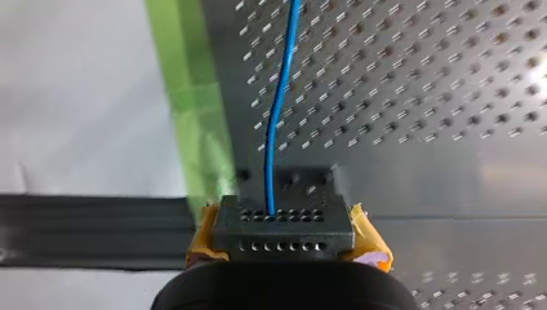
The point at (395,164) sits 32 cm from the camera.
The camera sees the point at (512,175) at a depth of 30 cm.
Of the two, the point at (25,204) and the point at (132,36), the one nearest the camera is the point at (132,36).
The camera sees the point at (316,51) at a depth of 32 cm.
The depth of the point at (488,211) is 31 cm.
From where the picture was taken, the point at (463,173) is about 31 cm away.
